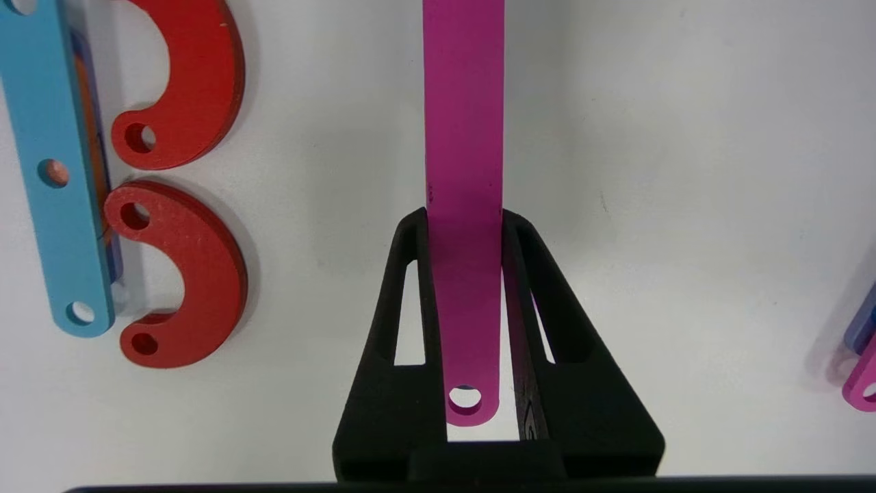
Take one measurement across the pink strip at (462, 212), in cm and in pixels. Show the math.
Physical span: about 1.9 cm
Opposite edges: (428, 212), (501, 212)
Span in the image = 501 - 428 = 73 px
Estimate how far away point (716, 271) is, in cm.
16.7
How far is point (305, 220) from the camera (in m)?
0.159
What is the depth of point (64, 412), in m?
0.183
